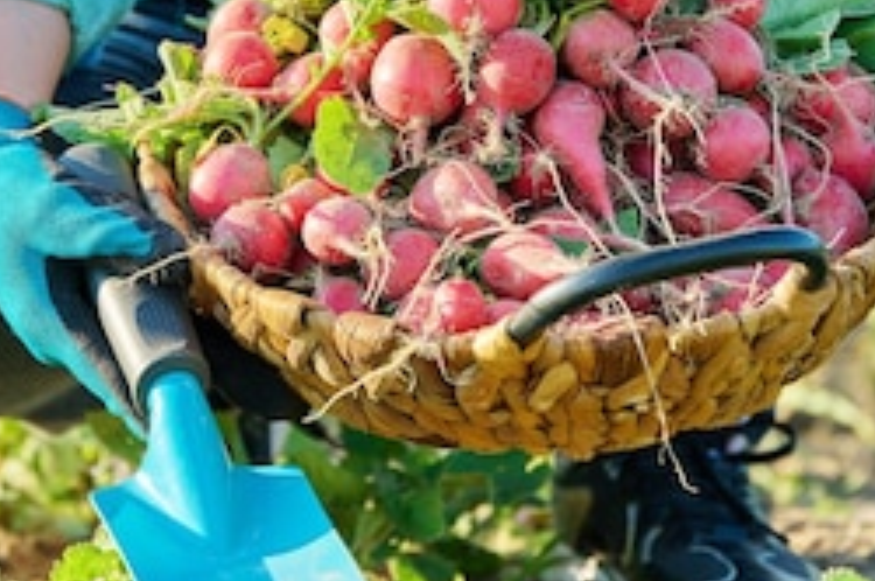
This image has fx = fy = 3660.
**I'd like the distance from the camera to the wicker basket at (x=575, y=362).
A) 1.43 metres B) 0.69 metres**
A

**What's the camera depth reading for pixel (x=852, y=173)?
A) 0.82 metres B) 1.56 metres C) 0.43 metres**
B

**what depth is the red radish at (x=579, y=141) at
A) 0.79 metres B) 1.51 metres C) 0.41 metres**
B

